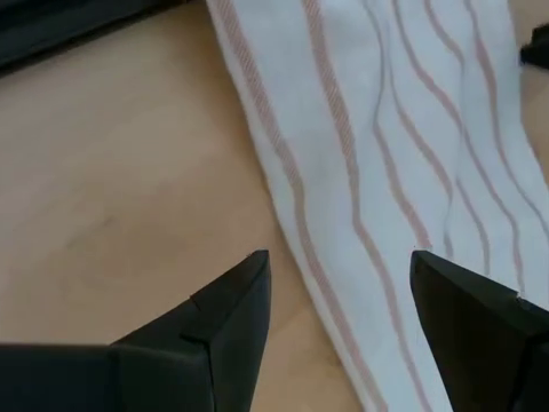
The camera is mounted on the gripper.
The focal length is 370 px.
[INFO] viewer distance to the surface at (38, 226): 0.145 meters
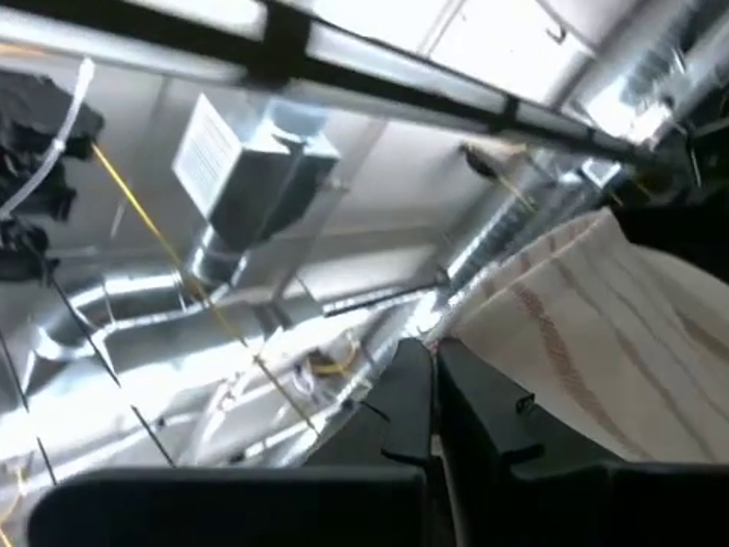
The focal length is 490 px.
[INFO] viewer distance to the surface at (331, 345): 4.116 meters
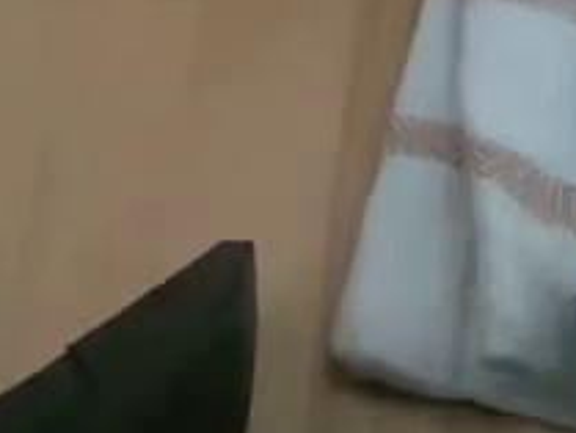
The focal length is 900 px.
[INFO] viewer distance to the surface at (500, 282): 0.114 meters
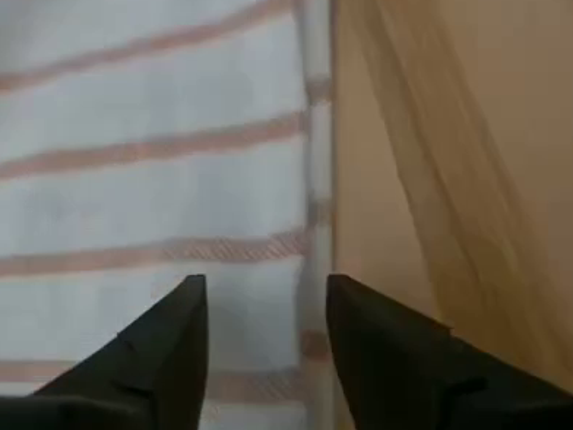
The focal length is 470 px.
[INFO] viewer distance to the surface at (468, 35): 0.125 meters
